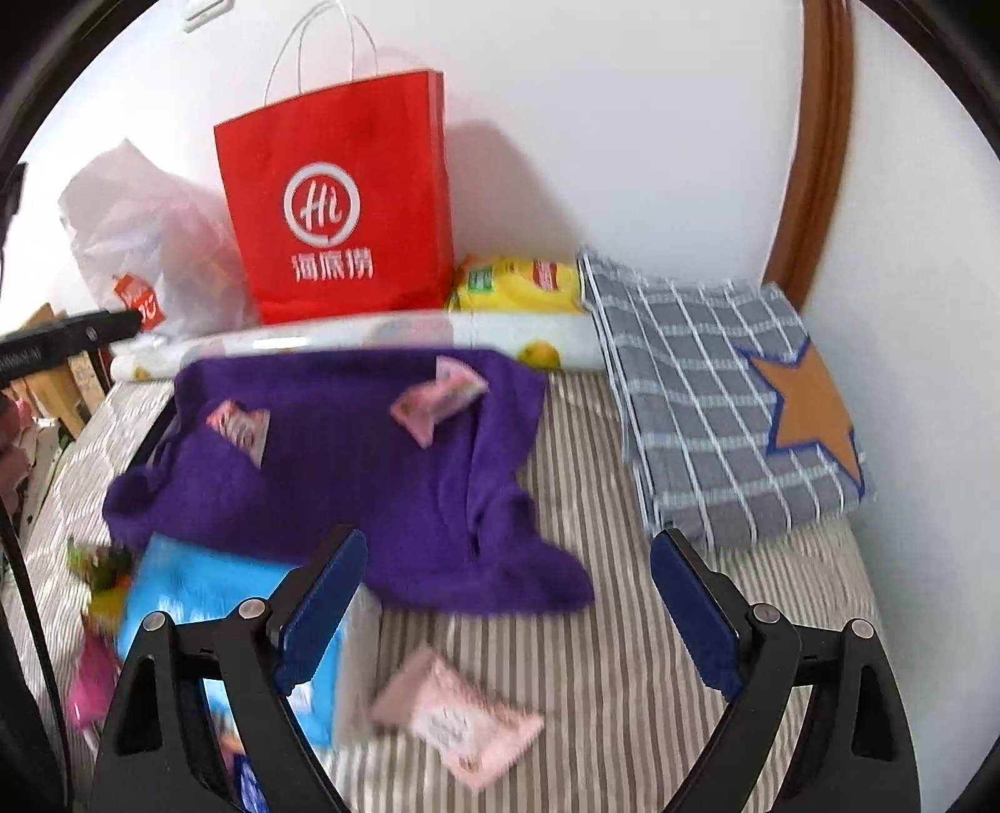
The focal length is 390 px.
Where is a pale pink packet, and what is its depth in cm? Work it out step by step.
Position in the image: (425, 404)
Edges: (406, 428), (469, 366)
Size in the image = sqrt((469 - 406)^2 + (428 - 366)^2) = 88 px
Physical size: about 6.8 cm
Distance = focal length * physical size / size in the image = 390 * 6.8 / 88 = 30.1 cm
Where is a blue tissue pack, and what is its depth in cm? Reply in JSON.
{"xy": [220, 580], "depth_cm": 14.5}
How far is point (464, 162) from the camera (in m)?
0.368
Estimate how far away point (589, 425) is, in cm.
31.7
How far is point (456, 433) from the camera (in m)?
0.285
